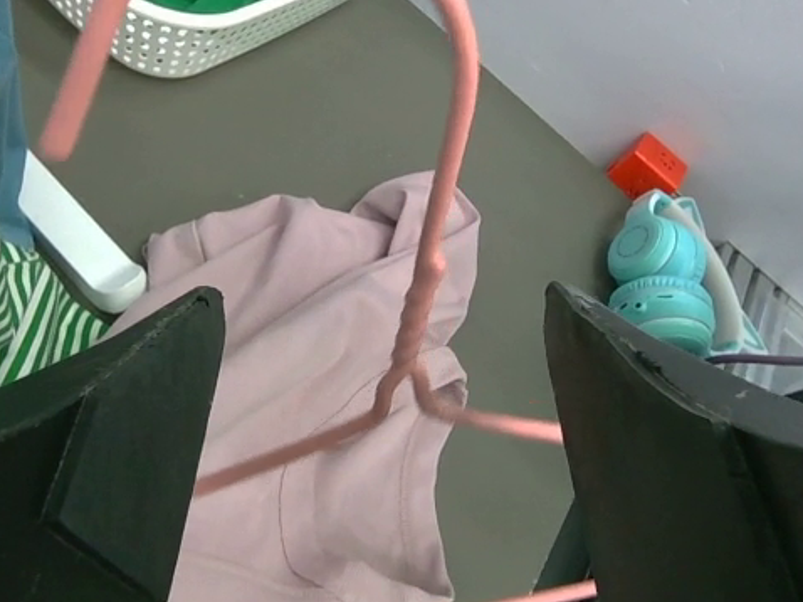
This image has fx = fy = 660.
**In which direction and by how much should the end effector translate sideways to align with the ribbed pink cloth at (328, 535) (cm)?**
Left: 2.9 cm.

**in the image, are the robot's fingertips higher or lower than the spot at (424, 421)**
Higher.

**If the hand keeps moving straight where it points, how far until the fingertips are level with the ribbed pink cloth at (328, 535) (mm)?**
21 mm.

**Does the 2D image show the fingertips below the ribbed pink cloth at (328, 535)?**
No.

